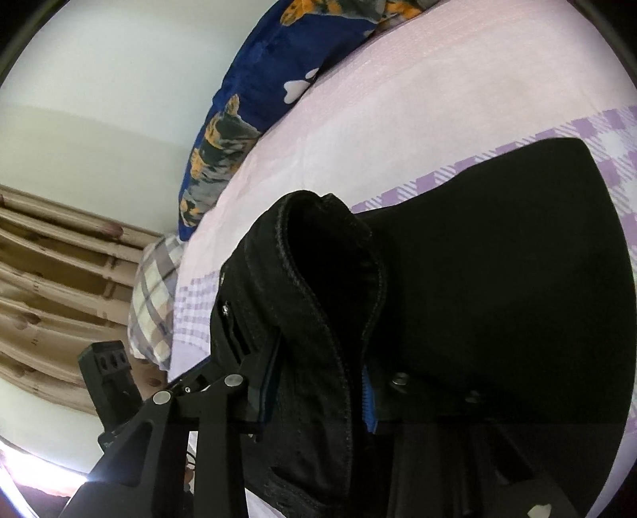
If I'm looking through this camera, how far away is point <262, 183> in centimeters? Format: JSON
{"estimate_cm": 31.0}

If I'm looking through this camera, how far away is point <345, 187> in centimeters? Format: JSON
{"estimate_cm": 17.4}

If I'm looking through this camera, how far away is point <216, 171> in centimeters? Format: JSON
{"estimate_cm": 43.2}

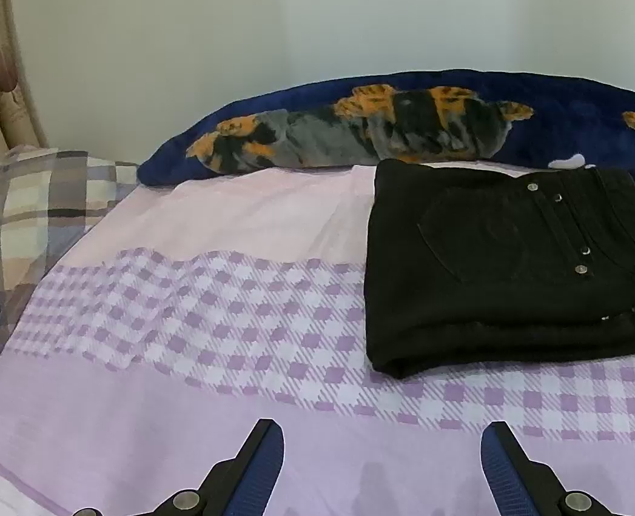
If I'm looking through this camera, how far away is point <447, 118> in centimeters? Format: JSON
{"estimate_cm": 40.8}

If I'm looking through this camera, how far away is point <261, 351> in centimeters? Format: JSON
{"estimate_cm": 25.7}

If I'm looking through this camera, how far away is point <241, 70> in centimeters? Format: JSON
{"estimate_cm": 58.3}

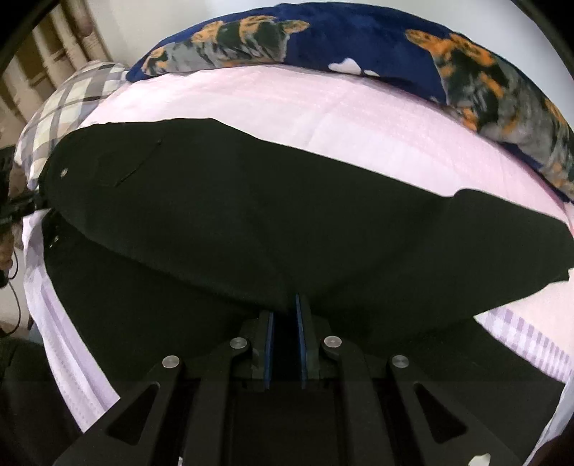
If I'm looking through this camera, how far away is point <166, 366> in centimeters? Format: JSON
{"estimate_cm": 6.1}

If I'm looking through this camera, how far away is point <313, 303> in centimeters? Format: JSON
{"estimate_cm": 12.0}

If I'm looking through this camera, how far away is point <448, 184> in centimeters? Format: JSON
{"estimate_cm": 17.0}

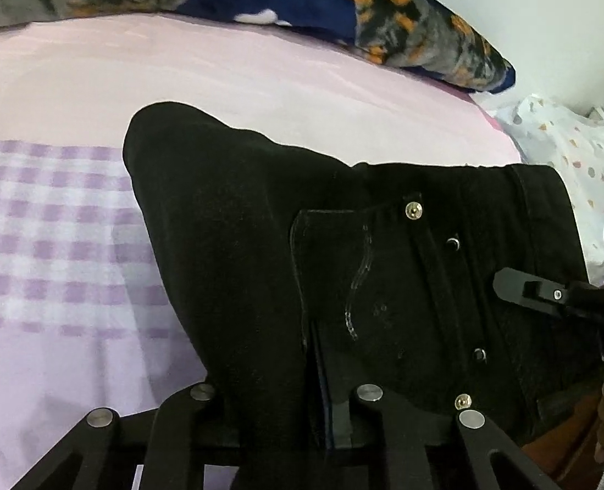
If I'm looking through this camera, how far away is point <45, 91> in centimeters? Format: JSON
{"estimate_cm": 20.4}

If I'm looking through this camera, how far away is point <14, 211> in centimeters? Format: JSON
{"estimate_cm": 16.0}

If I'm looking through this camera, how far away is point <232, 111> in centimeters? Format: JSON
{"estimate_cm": 28.0}

